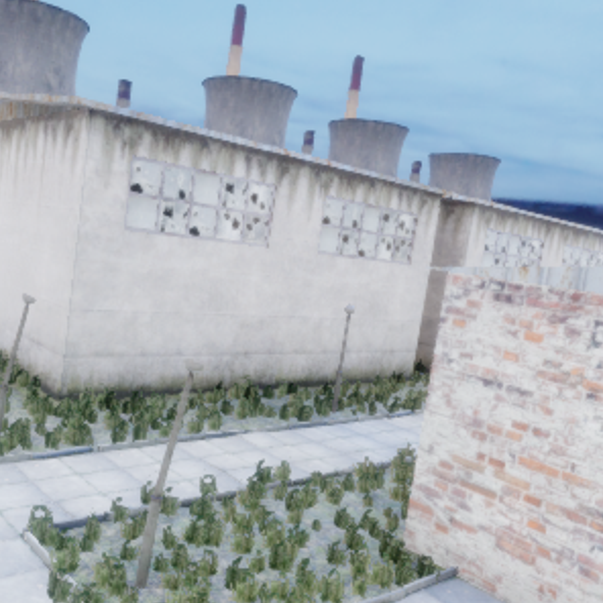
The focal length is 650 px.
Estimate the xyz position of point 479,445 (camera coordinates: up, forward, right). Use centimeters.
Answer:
(-236, 1125, 283)

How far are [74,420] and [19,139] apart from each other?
1006cm

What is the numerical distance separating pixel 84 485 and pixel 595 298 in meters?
9.33

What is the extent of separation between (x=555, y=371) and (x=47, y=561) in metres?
8.05

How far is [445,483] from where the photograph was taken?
11651mm

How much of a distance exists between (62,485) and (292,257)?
12.6 meters

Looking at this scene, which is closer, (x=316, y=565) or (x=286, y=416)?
(x=316, y=565)

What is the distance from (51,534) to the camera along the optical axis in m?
9.63

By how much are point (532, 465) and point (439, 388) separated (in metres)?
1.92

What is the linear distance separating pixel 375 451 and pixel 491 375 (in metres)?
7.25

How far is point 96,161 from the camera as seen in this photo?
665 inches

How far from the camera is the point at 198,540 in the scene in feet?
34.8

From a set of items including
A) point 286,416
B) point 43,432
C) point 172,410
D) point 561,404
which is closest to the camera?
point 561,404

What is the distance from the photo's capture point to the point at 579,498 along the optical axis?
10179mm

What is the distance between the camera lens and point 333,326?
24882 millimetres

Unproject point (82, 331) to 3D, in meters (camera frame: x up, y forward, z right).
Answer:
(-0.83, 17.37, -6.11)

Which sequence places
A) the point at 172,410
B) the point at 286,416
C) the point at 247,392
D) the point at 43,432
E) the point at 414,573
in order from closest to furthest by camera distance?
1. the point at 414,573
2. the point at 43,432
3. the point at 172,410
4. the point at 286,416
5. the point at 247,392

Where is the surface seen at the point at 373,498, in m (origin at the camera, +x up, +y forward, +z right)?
(-4.21, 14.31, 1.45)

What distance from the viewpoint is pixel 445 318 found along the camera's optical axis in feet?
38.6

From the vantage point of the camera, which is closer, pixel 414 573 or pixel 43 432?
pixel 414 573

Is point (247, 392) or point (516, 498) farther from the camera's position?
point (247, 392)

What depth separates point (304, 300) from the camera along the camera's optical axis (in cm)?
2354

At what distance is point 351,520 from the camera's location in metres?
12.9
